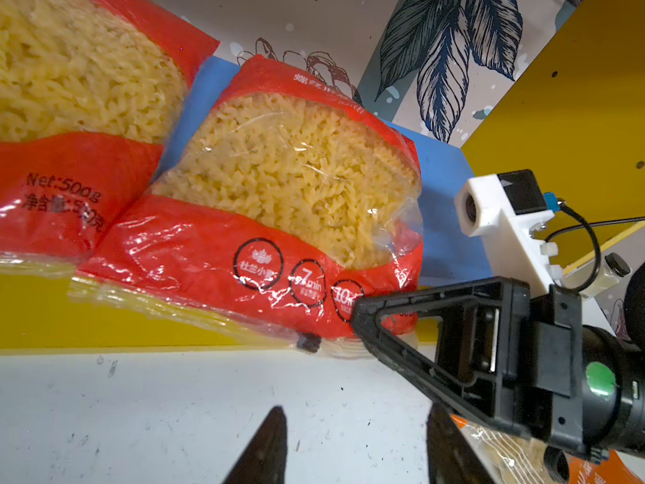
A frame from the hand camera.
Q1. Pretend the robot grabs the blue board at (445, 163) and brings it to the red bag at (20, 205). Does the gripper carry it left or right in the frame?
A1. left

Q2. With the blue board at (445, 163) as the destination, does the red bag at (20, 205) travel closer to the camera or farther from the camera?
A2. farther

